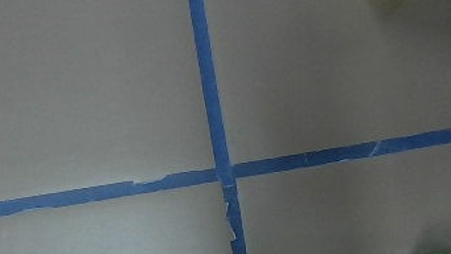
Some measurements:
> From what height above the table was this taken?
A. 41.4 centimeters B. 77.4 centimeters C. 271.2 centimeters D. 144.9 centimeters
A. 41.4 centimeters
